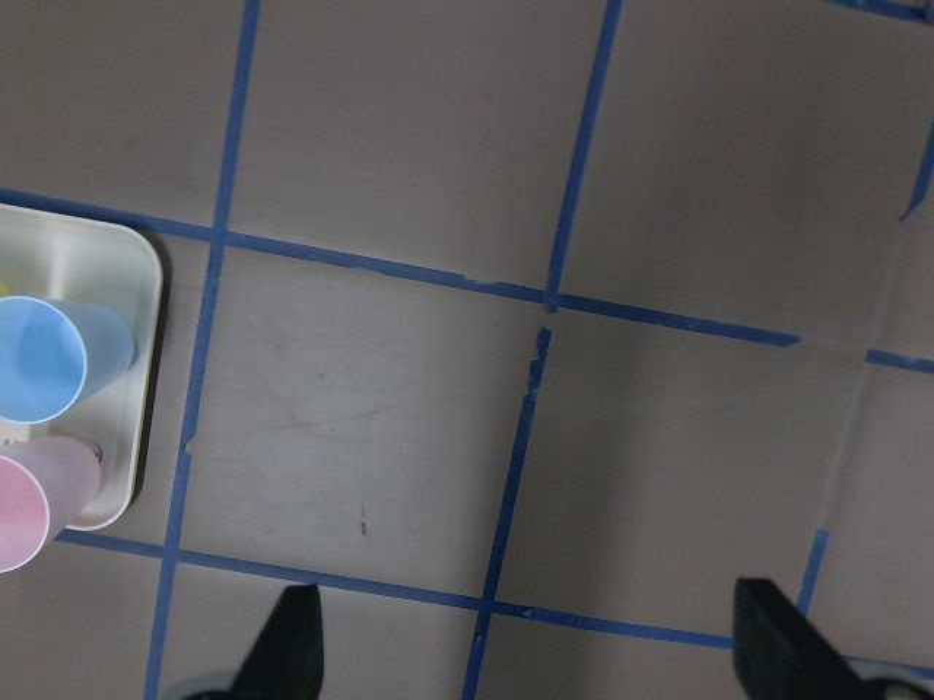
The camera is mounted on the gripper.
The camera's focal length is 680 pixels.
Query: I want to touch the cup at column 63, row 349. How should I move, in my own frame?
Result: left by 30.0 cm / up by 2.4 cm / forward by 31.4 cm
